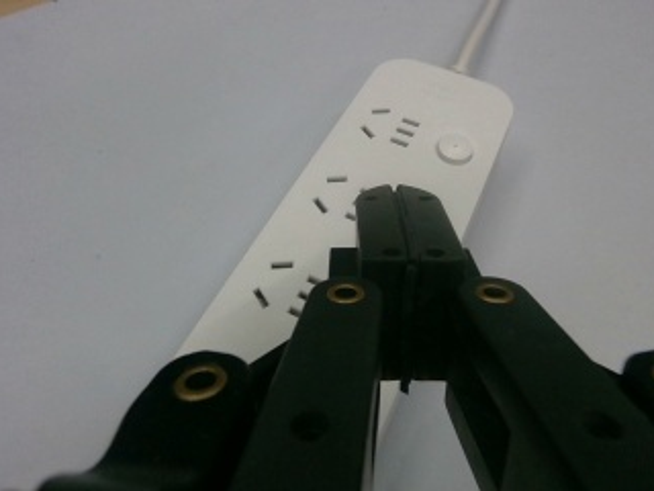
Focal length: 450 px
Q: Compare pixel (64,207) with pixel (397,260): which one is closer to the camera?
A: pixel (397,260)
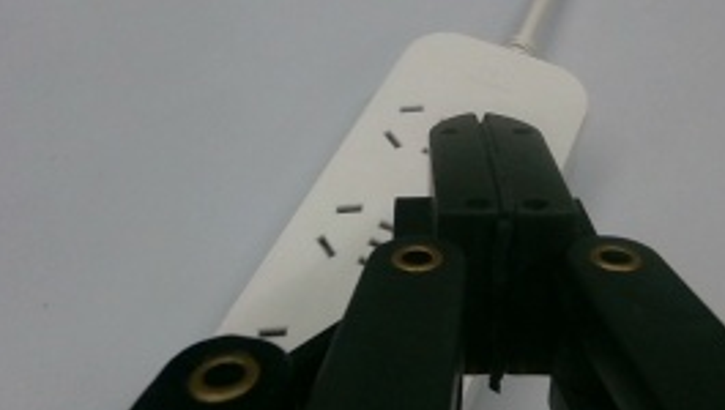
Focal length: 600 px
Q: Compare pixel (105,31) with the white power strip at (376,170): which one is closer to the camera?
A: the white power strip at (376,170)
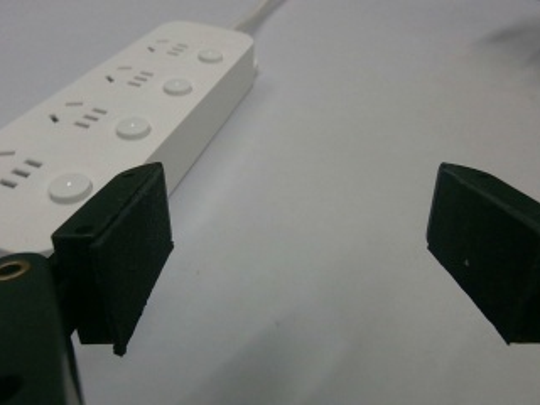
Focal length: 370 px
Q: Compare the power strip at (85,140) with pixel (503,253): which one is closer to the camera?
A: pixel (503,253)
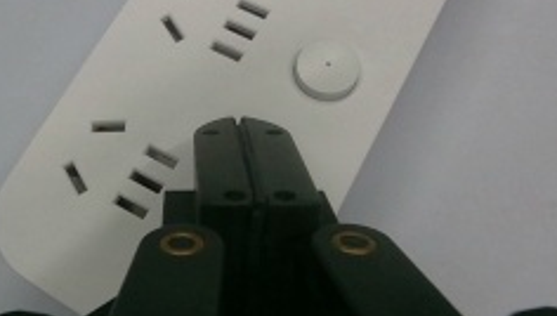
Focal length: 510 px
Q: Compare pixel (251,147) with pixel (324,8): which one is closer to the camera?
A: pixel (251,147)
